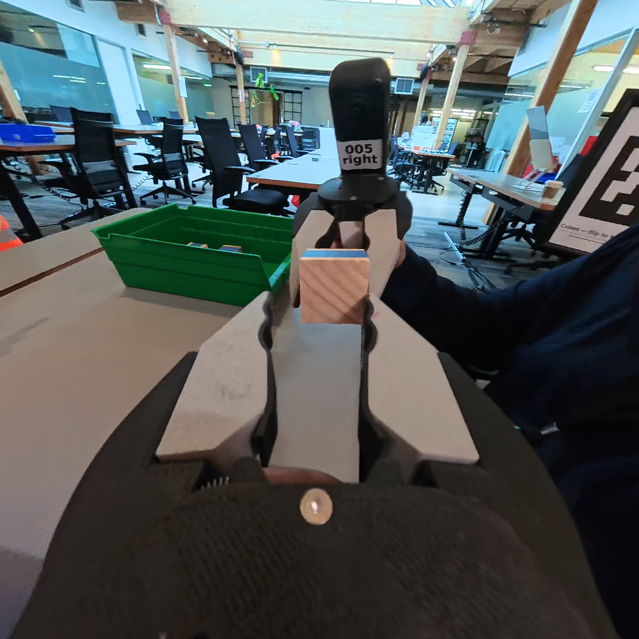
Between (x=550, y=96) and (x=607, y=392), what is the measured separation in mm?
4649

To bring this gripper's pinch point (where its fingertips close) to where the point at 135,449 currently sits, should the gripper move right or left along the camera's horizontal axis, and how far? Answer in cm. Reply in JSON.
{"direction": "left", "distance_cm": 4.3}

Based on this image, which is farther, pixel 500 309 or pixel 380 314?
pixel 500 309

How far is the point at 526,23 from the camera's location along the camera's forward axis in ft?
15.870

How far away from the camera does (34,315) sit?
0.399 metres

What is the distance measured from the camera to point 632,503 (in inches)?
7.79

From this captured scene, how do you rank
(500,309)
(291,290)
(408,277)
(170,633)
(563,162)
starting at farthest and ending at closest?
(563,162) > (500,309) > (408,277) > (291,290) > (170,633)

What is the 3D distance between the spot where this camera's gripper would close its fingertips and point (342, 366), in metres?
0.225

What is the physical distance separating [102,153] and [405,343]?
11.490 ft

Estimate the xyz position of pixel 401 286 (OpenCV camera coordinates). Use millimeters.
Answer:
(111, -45, 360)

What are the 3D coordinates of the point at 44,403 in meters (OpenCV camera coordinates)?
(-0.291, 0.089, 0.283)

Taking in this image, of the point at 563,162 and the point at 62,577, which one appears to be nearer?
the point at 62,577

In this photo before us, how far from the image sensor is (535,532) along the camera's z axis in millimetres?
50

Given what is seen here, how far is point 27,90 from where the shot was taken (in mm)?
4422

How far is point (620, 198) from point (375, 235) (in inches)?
28.27

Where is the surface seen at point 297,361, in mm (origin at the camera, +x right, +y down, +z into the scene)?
(-30, 57, 363)

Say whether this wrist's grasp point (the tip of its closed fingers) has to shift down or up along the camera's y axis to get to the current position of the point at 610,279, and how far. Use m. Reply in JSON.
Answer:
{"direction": "up", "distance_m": 0.028}

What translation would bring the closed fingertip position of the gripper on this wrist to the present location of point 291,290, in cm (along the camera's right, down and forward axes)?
(-1.9, -0.6, 3.5)

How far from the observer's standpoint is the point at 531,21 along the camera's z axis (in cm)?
484.6

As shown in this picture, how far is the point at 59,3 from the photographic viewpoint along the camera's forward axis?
4.569 meters

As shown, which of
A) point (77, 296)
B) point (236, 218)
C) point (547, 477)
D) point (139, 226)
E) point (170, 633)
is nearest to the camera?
point (170, 633)

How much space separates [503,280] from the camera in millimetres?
2504

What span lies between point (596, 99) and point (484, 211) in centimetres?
182.9

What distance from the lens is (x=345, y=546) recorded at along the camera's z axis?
45mm

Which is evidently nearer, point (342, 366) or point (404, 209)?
point (404, 209)

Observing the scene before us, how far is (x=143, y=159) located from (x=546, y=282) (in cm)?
535.4

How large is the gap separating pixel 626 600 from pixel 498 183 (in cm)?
298.1
